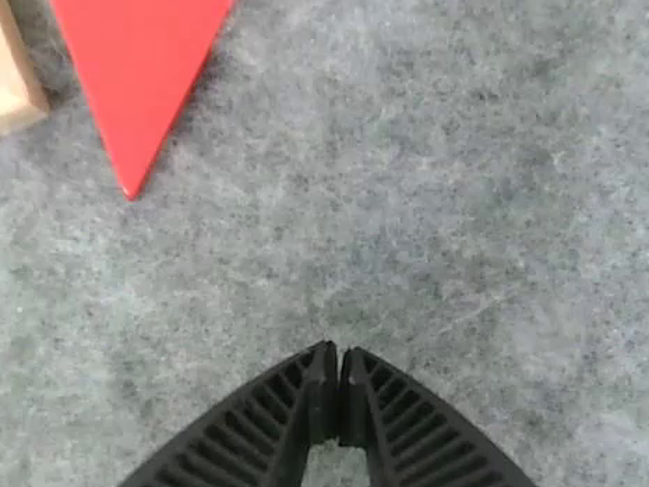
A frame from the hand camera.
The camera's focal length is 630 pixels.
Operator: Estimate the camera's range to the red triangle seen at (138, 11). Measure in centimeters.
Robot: 14 cm
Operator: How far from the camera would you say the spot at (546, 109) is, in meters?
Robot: 0.14 m
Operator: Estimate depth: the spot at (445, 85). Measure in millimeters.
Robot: 142 mm
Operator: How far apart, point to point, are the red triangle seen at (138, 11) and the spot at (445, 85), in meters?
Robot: 0.07 m
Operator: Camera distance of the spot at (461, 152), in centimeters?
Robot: 14 cm
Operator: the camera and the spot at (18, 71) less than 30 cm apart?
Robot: Yes
